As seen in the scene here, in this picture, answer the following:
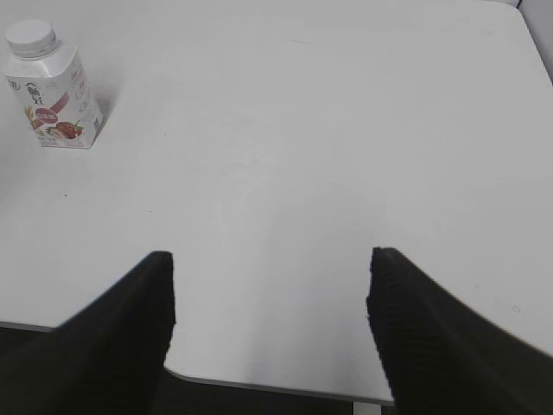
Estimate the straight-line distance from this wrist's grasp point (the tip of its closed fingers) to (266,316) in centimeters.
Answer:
24.7

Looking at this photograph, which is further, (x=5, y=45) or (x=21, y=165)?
(x=5, y=45)

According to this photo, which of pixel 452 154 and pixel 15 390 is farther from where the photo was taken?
pixel 452 154

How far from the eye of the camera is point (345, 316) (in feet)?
1.173

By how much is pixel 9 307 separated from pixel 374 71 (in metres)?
0.472

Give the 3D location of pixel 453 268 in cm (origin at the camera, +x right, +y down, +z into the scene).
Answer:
(15.9, 7.0, 38.8)

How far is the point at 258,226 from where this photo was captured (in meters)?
0.406

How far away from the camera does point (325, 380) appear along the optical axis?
32.7 cm

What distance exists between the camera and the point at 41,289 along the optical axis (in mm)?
361

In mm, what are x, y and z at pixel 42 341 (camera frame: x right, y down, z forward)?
(-42, 27, 76)

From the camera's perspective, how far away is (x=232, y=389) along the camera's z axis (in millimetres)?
337

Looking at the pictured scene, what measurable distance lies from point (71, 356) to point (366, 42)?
0.589 meters

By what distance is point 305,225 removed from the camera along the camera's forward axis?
1.343 feet

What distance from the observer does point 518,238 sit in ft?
1.348

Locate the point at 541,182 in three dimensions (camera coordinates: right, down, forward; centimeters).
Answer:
(27.8, -0.9, 45.2)

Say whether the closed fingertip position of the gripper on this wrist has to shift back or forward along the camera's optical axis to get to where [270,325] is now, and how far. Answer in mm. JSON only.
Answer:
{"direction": "forward", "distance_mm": 230}

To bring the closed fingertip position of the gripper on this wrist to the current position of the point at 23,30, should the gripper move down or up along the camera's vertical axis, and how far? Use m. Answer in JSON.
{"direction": "up", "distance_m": 0.166}

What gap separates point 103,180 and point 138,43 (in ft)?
0.755

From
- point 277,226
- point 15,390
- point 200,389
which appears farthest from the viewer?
point 277,226

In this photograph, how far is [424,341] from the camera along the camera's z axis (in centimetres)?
8.5

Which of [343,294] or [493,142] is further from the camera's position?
[493,142]

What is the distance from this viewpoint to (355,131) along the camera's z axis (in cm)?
48.7

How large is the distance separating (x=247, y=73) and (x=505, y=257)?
35.9 centimetres

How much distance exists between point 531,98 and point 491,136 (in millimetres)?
99

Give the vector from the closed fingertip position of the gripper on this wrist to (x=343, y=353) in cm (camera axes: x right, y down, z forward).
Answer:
(5.3, 10.3, 21.9)

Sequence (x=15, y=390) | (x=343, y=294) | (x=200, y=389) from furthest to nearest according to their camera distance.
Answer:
1. (x=343, y=294)
2. (x=200, y=389)
3. (x=15, y=390)

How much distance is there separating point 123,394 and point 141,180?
14.65 inches
